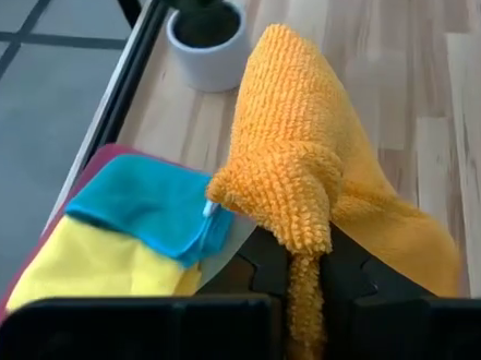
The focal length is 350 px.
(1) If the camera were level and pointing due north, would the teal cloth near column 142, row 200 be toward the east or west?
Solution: west
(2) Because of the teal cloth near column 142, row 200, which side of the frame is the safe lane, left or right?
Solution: right
